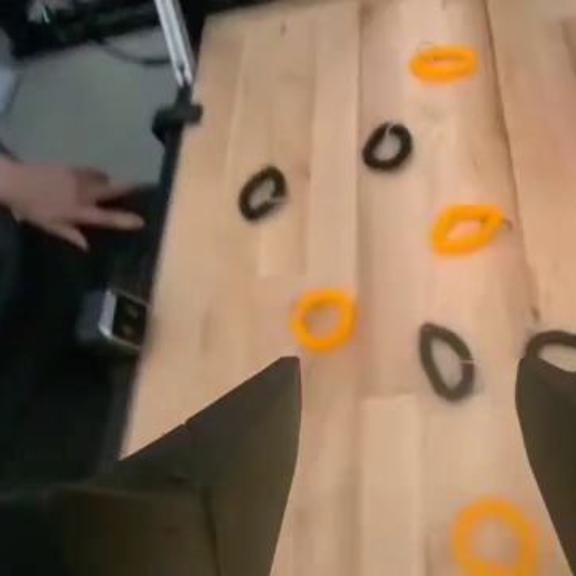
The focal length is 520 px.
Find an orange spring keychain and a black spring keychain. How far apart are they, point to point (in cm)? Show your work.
Orange spring keychain: pixel (488, 506), depth ≈ 34.2 cm
Black spring keychain: pixel (386, 165), depth ≈ 47.5 cm
Difference across the image ≈ 26.5 cm
Depth difference = 47.5 - 34.2 = 13.3 cm
Straight-line distance = √(difference across the image² + depth difference²) = √(26.5² + 13.3²) = 29.7 cm
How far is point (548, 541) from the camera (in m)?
0.33
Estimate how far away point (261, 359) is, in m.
0.42
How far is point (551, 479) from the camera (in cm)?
9.1
